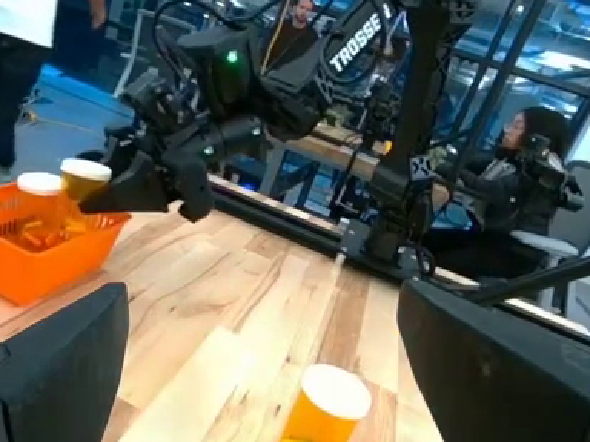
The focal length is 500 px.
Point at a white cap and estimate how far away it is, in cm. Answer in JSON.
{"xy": [334, 387], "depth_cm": 31.7}
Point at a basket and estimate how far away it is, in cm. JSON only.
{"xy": [26, 273], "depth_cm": 38.0}
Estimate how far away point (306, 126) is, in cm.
52.3
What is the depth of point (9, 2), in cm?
187.2
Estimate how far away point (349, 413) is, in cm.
30.1
